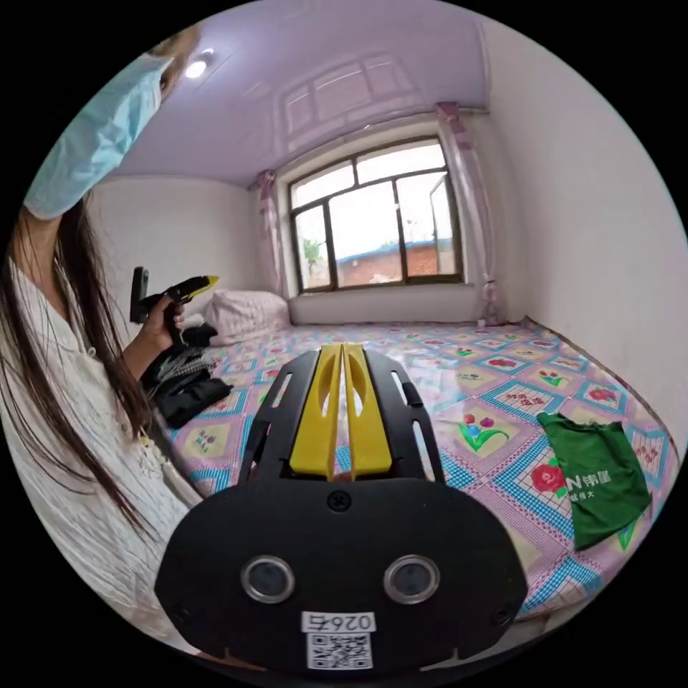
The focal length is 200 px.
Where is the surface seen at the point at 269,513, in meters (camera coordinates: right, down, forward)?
(-0.019, 0.043, 0.040)

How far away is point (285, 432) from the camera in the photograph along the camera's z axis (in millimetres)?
69

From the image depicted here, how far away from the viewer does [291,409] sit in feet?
0.26

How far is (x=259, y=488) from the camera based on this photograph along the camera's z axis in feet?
0.15

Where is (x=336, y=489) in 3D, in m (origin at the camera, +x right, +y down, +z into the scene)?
(-0.002, 0.038, 0.047)

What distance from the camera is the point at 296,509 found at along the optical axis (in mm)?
42

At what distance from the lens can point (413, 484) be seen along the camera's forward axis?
1.88 inches

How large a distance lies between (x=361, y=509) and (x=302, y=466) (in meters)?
0.03

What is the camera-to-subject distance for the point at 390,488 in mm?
47

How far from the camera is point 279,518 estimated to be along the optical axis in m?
0.04

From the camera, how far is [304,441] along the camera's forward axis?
0.07m

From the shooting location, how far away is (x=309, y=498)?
0.04 meters

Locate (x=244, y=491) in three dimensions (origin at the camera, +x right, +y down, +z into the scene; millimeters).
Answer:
(-28, 40, 45)
